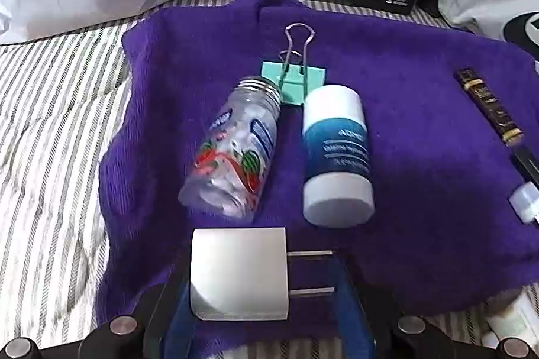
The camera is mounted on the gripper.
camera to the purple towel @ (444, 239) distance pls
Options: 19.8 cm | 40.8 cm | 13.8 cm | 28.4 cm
19.8 cm
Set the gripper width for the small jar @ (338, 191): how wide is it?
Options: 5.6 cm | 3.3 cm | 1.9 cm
3.3 cm
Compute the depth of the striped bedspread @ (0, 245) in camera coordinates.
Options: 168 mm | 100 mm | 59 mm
168 mm
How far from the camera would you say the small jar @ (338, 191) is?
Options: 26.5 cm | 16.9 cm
16.9 cm
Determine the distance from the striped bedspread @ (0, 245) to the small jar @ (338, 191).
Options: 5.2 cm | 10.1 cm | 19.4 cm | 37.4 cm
19.4 cm
